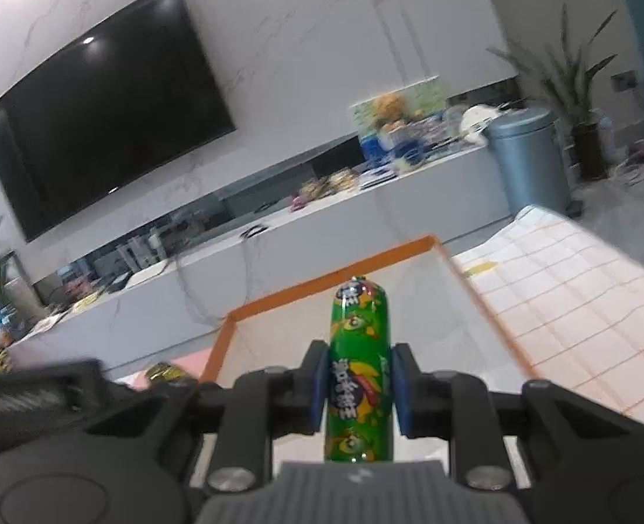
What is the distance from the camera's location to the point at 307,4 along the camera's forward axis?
1591 mm

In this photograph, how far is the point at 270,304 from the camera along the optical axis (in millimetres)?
430

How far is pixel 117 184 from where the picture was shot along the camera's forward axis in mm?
1757

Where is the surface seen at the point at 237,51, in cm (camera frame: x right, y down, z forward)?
(-36.4, -86.3, 165.6)

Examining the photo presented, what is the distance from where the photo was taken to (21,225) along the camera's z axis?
71.67 inches

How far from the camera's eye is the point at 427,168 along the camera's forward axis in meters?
1.553

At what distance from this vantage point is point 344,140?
1810 millimetres

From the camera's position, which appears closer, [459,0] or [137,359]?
[459,0]

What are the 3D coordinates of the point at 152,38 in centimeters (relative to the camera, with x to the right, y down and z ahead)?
(-70.8, -89.5, 153.5)

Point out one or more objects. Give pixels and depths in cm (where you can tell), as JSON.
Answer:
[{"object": "green snack tube", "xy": [359, 370], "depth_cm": 11.6}, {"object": "box", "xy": [333, 278]}]

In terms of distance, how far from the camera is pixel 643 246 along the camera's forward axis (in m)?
1.066

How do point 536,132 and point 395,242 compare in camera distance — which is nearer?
point 536,132

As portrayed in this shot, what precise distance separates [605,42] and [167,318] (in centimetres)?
238.6

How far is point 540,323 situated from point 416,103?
4.939 feet

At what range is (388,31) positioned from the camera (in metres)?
1.633

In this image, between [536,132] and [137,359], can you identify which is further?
[137,359]

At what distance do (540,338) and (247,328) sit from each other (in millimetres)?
287

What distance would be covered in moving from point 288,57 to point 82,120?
3.078 feet
